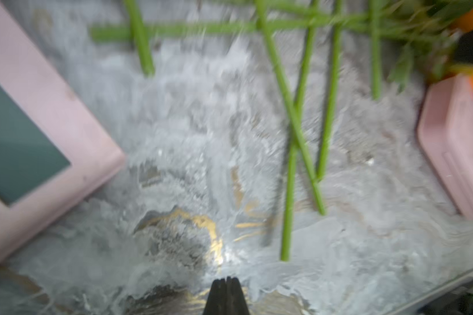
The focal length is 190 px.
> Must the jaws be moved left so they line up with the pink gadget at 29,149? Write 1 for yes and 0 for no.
1
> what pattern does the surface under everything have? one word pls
Marbled
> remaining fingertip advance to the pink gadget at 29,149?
The forward distance from the fingertips along the gripper's axis to the pink gadget at 29,149 is 0.5 inches.
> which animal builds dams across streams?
The beaver
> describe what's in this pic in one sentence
A blurry wrist-camera view of green plant stems lying on a grey, white and gold marbled surface, with a pink-framed object with a dark panel on the left, another pink object on the right and a dark gripper tip at the bottom.
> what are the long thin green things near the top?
Cut plant stems
